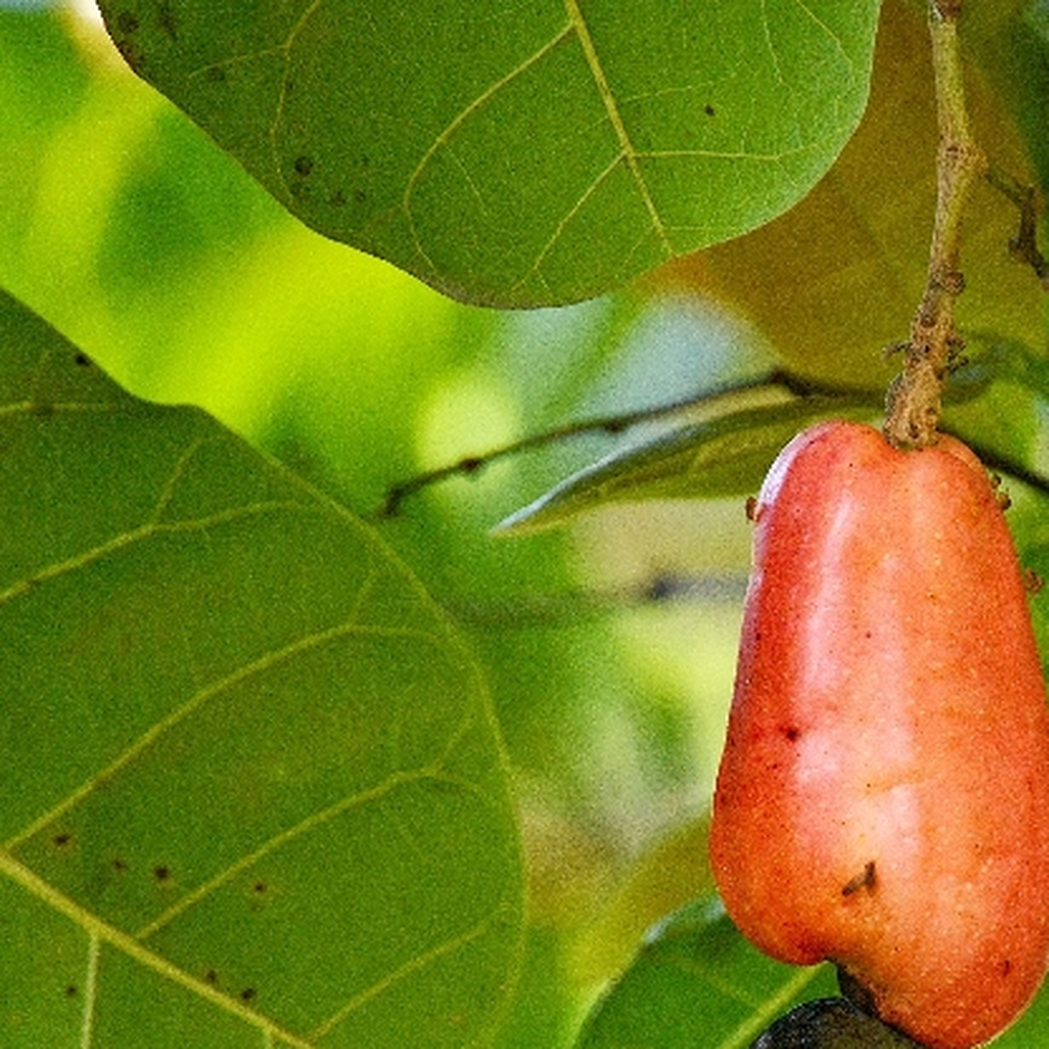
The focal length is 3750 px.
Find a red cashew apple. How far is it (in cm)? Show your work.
Pixel: (893, 740)
Opposite edges: (848, 422), (934, 1047)
Size in pixels = √((934 − 848)² + (1047 − 422)²) = 631 px
Real size ≈ 7.2 cm
Depth = focal length × real size ÷ size in pixels = 3750 × 7.2 ÷ 631 = 42.8 cm
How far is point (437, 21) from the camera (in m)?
0.450
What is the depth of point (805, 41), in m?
0.450
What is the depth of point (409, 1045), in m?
0.483
